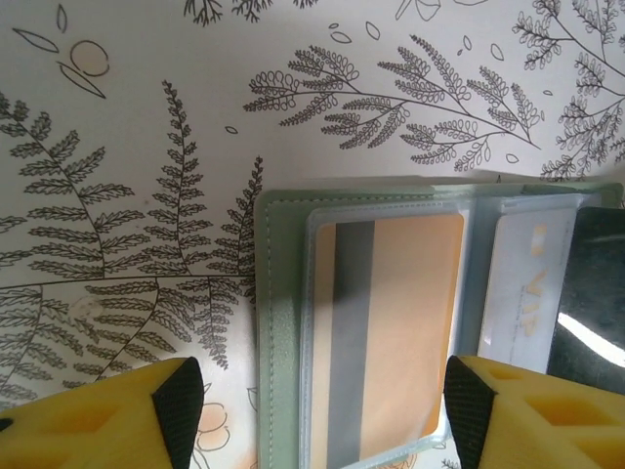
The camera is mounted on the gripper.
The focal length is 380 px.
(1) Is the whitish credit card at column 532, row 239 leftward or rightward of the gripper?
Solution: Right.
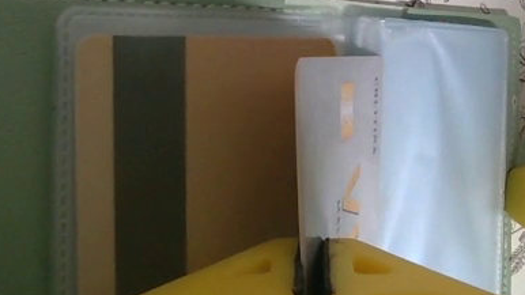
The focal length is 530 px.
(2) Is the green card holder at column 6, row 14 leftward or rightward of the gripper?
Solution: Left.
